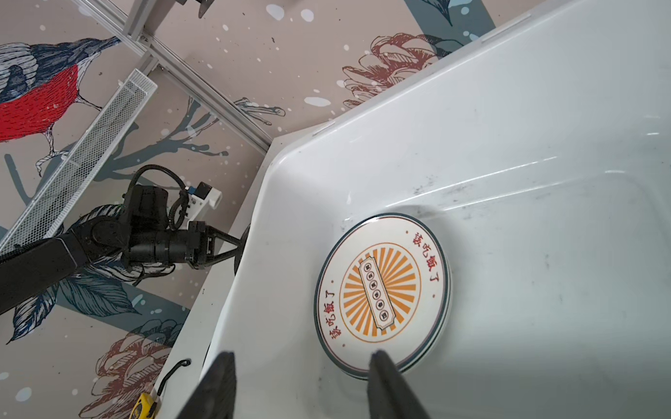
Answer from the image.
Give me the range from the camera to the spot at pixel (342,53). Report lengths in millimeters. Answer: 565 millimetres
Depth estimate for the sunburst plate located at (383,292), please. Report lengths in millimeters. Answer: 397 millimetres
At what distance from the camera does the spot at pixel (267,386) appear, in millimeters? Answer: 366 millimetres
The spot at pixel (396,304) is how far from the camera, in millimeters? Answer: 380 millimetres
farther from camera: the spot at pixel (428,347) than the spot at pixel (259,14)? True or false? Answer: False
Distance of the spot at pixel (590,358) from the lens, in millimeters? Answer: 273 millimetres
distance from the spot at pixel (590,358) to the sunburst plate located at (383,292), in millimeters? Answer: 182 millimetres
